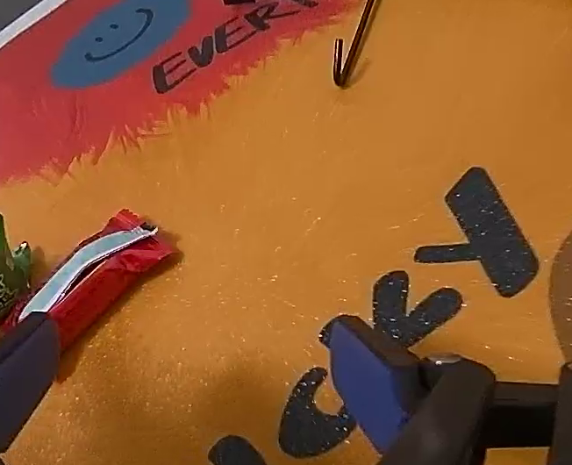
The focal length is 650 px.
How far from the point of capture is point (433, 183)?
0.217 metres

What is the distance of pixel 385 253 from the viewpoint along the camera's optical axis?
0.206 m

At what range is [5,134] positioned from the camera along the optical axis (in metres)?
0.342

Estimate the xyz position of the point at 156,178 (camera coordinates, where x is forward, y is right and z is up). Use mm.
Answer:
(269, -54, 22)

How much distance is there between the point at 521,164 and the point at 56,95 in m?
0.256

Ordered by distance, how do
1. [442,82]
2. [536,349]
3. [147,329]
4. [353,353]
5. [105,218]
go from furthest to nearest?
[105,218] → [442,82] → [147,329] → [536,349] → [353,353]

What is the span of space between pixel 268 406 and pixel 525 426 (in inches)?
4.11

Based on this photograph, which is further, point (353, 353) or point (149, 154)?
point (149, 154)

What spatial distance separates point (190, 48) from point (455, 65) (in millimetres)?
143

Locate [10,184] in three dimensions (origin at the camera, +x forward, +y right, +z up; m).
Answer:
(0.308, -0.137, 0.023)

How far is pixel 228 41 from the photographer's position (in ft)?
1.038

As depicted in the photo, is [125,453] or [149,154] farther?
[149,154]

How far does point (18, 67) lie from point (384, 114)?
267 millimetres

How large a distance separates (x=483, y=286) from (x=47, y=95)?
10.67 inches

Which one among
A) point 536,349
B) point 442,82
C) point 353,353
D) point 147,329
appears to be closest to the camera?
point 353,353

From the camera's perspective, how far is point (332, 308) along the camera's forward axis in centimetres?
20.1

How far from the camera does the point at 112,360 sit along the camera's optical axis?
0.216 m

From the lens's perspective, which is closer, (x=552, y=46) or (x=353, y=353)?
(x=353, y=353)

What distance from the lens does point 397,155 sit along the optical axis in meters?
0.230

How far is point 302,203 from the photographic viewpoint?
0.232 meters

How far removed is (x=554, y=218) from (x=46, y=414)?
0.178 m

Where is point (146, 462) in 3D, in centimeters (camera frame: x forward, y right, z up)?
(18.7, -4.0, -7.0)

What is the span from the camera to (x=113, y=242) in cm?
23.0
